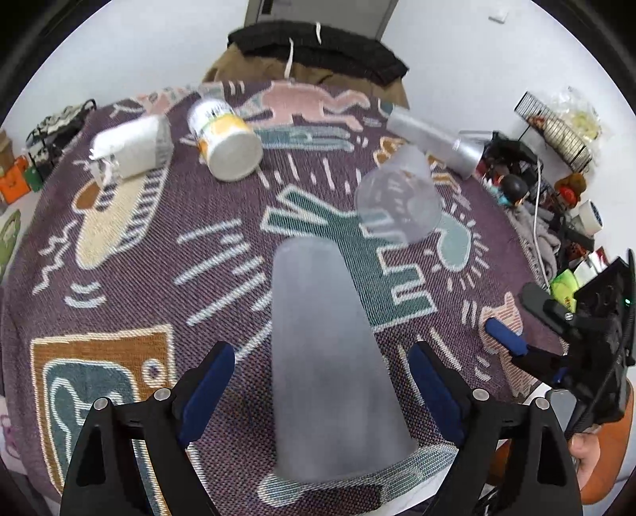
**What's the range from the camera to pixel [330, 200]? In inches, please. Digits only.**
10.7

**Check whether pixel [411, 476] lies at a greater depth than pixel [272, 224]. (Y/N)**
N.

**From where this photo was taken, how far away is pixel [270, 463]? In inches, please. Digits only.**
5.4

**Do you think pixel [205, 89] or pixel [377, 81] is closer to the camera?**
pixel [205, 89]

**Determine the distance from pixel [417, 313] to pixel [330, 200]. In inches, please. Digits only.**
6.1

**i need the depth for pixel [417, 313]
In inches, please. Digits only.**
8.9

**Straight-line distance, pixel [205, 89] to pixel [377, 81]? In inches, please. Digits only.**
16.9

